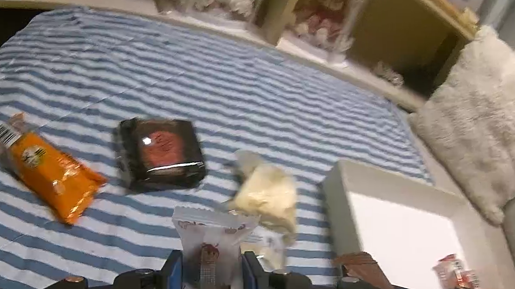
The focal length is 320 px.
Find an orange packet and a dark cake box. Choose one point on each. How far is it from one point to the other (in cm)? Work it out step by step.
Orange packet: at (59, 178), depth ~ 24.2 cm
Dark cake box: at (161, 153), depth ~ 29.8 cm
Offset across the image ~ 8.2 cm
Depth offset = 29.8 - 24.2 = 5.6 cm
Total distance = sqrt(offset across the image**2 + depth offset**2) = sqrt(8.2**2 + 5.6**2) = 9.9 cm
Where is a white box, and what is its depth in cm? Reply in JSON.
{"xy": [399, 218], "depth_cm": 41.2}
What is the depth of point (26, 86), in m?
0.312
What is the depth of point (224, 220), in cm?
14.8
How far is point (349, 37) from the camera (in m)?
0.621
